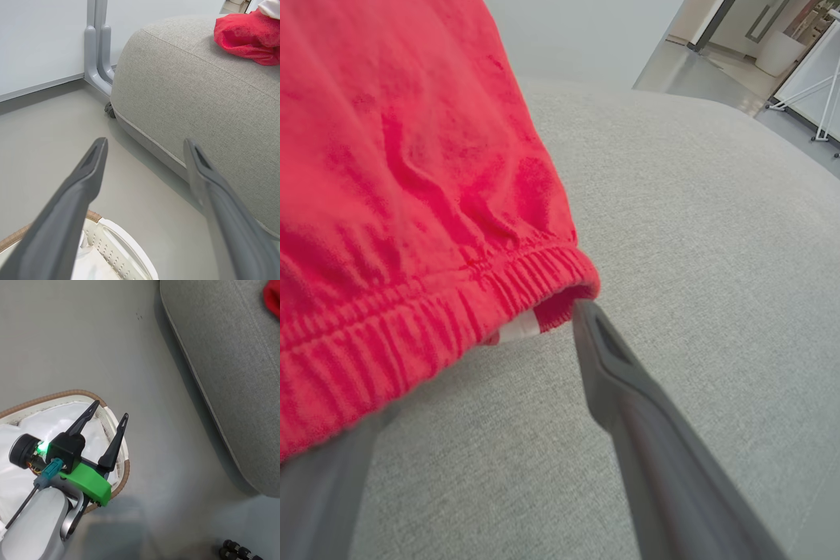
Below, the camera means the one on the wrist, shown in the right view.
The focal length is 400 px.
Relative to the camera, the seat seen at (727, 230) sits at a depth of 15.6 inches.
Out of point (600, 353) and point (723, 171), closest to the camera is point (600, 353).
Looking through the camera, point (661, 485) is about 2.6 inches away.
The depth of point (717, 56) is 160.7 inches.
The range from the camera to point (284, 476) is 2.1 inches.
